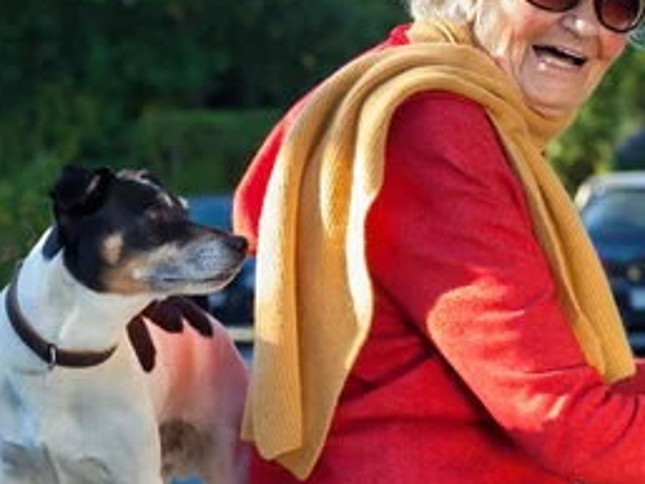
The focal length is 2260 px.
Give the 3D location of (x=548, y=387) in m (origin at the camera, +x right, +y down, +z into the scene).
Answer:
(0.26, 0.17, 2.56)

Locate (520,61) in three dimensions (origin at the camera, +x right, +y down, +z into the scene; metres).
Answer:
(0.26, -0.24, 2.98)

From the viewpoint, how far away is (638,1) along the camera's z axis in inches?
116

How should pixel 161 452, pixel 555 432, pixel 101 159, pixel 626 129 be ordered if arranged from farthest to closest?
pixel 626 129, pixel 101 159, pixel 161 452, pixel 555 432

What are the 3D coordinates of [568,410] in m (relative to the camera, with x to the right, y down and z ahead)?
(0.28, 0.19, 2.55)

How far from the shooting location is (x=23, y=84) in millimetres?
40784

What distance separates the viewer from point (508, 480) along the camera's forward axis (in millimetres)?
2676

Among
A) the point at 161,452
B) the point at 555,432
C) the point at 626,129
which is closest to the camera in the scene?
the point at 555,432

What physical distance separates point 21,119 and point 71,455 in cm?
3669

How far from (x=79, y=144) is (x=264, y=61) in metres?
4.97

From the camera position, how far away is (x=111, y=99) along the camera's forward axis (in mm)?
40589

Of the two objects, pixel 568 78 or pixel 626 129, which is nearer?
pixel 568 78

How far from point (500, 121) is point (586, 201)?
1631 centimetres

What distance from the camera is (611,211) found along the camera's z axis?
18428 mm

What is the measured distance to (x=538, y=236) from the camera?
270cm

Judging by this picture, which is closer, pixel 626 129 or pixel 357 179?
pixel 357 179

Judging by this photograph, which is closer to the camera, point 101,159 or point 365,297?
point 365,297

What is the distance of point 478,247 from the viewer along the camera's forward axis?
2.63 metres

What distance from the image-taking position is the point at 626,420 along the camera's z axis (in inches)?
102

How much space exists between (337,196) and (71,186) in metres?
0.71

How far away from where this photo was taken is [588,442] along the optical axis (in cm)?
257

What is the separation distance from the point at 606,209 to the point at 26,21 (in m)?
22.8

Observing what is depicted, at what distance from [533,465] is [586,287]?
0.75 feet
